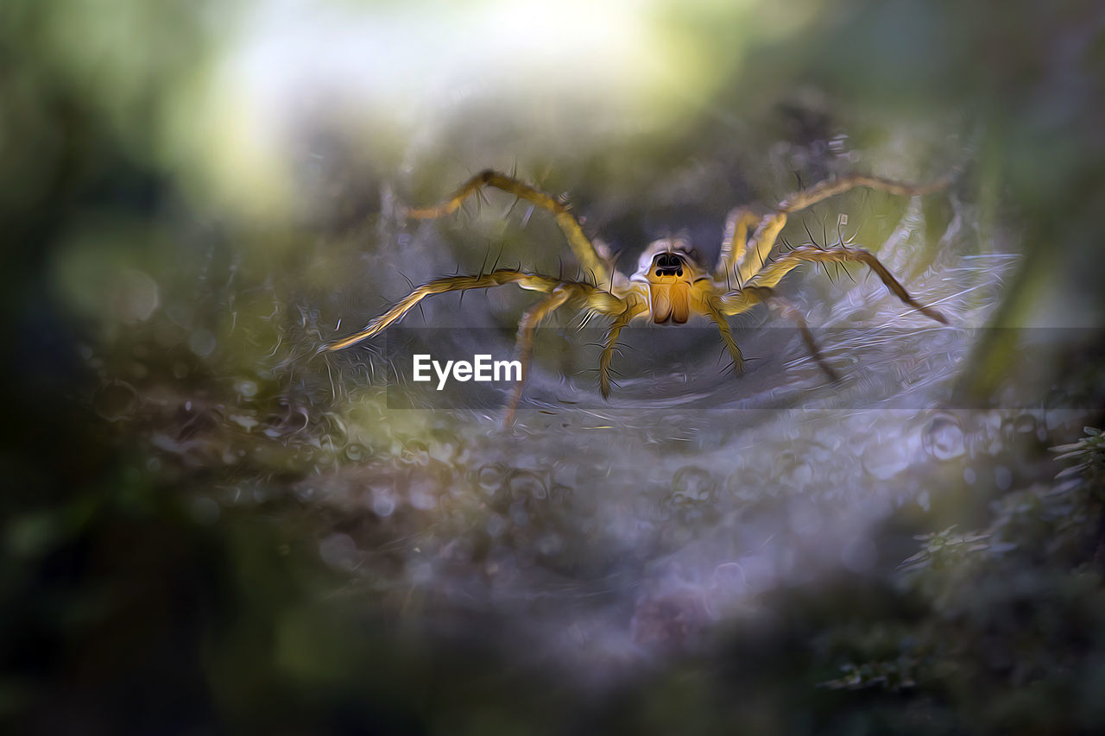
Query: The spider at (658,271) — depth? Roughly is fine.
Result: 7 centimeters
